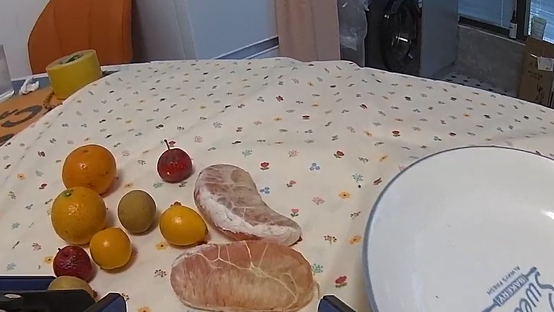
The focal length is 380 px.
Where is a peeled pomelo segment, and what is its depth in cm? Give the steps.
Position in the image: (242, 276)
Edge pixels: (170, 276), (312, 276)
Size in pixels = 312 - 170 = 142 px
Physical size ≈ 7.3 cm
Depth = focal length × physical size / size in pixels = 380 × 7.3 / 142 = 19.5 cm
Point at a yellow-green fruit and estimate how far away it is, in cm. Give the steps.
Position in the image: (135, 209)
Edge pixels: (119, 203), (154, 219)
Size in pixels = √((154 - 119)² + (219 - 203)²) = 38 px
Physical size ≈ 2.6 cm
Depth = focal length × physical size / size in pixels = 380 × 2.6 / 38 = 26.0 cm
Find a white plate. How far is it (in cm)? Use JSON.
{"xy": [499, 237], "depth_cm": 18.0}
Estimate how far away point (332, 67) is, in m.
0.42
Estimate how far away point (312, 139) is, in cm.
29.7
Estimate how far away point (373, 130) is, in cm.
30.3
